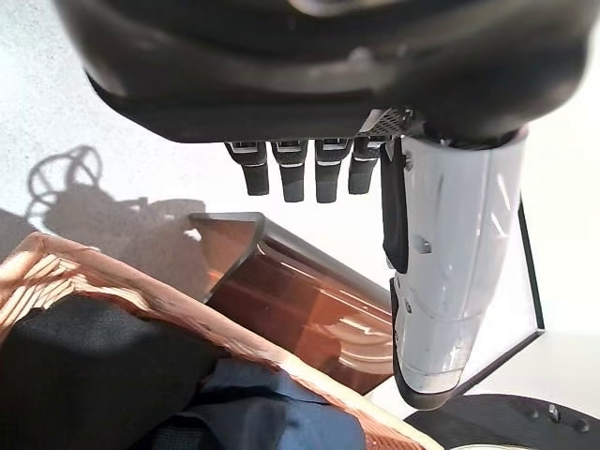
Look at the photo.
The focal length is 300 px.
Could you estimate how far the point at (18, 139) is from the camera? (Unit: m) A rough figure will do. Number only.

0.44

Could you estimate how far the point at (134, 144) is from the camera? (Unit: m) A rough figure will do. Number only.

0.52

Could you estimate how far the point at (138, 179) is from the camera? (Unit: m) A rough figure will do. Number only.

0.52

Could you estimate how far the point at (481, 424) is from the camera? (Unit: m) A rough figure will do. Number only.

0.40

